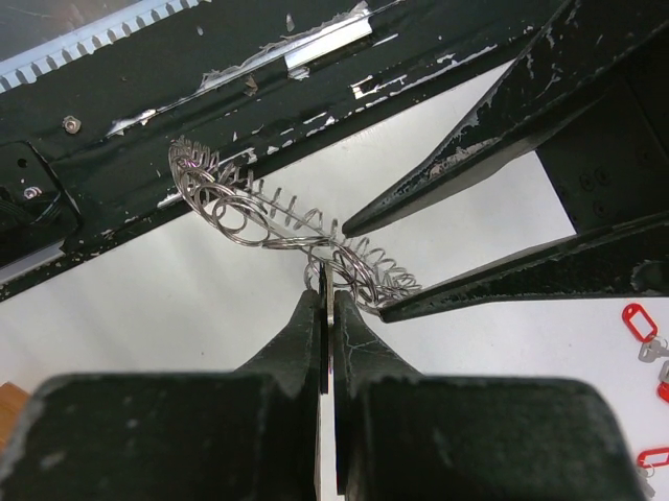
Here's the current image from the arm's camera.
How much distance separates the camera from the key at column 329, row 285? Give it in cm. Just the number. Answer: 12.7
For the log: distance between the key at column 329, row 285 and the point at column 659, row 342? Give it in cm. Just the number. Answer: 44.5
what is distance of the point at column 651, row 138 to the camera
Give it in cm. Just the number. Answer: 10.3
depth from camera for the point at column 152, row 264
Give it in cm. Just the number. Answer: 31.2
